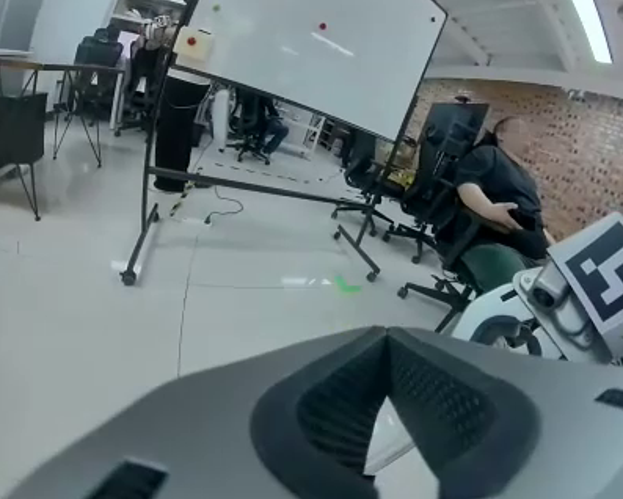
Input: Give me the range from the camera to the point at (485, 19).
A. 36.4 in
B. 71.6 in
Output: B
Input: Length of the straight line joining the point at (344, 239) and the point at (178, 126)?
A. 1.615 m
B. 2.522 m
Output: A
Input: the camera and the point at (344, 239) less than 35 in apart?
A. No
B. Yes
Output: A
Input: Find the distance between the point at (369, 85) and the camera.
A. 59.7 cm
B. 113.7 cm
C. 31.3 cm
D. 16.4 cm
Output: B
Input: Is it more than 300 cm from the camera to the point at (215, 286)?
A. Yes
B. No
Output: B
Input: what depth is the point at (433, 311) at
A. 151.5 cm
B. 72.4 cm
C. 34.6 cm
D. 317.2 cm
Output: A
